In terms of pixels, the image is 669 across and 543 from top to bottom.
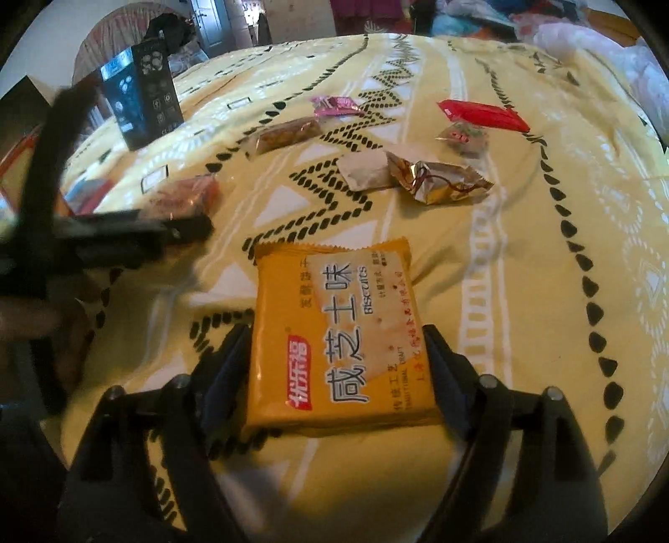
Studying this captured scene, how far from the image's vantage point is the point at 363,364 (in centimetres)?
8.5

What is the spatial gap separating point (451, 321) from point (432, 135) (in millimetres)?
187

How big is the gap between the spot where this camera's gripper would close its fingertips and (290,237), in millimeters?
63

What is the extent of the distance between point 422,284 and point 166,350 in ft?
0.46

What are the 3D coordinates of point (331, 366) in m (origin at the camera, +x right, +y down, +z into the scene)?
(0.000, 0.035, 0.085)

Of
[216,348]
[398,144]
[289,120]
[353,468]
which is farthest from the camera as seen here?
[289,120]

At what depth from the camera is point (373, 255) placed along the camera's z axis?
4.43 inches

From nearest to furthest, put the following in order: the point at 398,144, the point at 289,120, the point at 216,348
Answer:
1. the point at 216,348
2. the point at 398,144
3. the point at 289,120

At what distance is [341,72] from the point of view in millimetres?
374

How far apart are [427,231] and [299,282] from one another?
82mm

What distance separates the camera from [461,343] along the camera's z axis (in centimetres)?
10.1

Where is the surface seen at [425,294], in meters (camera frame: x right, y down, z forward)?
(0.046, 0.014, 0.119)

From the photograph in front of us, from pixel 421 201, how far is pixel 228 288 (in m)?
0.13

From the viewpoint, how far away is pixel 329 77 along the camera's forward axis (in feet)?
1.19

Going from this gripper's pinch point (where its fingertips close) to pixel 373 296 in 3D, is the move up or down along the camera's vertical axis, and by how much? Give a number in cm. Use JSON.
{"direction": "up", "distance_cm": 2.4}

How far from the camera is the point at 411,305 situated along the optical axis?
0.323 feet

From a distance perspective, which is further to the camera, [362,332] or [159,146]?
[159,146]

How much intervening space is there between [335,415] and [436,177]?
14.3cm

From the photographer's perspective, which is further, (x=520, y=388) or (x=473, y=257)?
(x=473, y=257)

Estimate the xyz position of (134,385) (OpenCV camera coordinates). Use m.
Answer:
(-0.108, 0.066, 0.099)

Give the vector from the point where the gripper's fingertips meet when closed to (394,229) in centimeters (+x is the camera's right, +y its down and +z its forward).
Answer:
(3.6, -5.7, 1.5)

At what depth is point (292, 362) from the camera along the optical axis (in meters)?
0.09

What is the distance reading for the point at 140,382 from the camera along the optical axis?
0.329ft

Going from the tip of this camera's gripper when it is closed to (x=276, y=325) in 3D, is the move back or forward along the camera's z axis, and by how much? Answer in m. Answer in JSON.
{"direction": "back", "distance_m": 0.036}

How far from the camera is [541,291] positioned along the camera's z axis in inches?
4.23

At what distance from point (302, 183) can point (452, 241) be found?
112 millimetres

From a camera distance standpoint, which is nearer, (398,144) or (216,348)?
(216,348)
